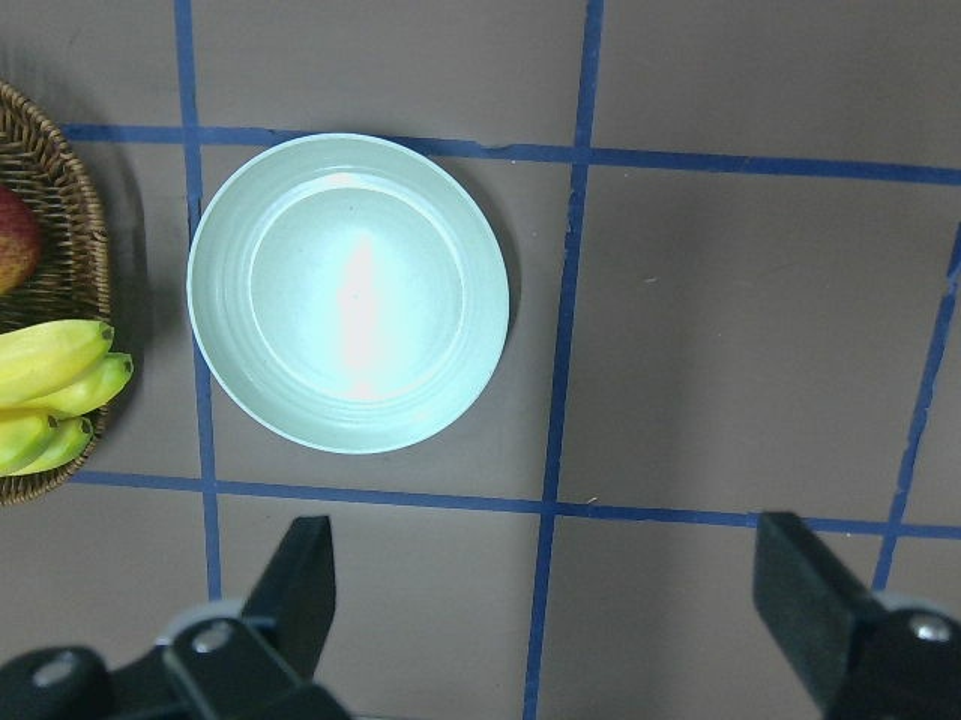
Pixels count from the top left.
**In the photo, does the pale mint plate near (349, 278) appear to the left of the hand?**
yes

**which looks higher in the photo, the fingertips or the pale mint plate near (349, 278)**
the pale mint plate near (349, 278)

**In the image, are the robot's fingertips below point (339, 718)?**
no

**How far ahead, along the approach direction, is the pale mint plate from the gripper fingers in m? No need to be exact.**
about 0.30 m

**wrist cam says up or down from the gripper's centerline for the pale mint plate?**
up

